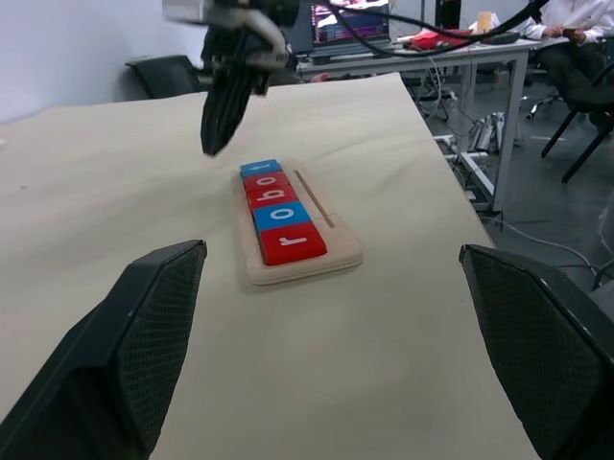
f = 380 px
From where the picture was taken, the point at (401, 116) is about 17 in away.
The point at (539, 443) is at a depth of 3 in.
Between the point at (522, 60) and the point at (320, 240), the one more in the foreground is the point at (320, 240).
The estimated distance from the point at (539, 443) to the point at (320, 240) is 5 in.
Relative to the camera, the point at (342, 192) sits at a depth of 11 in.
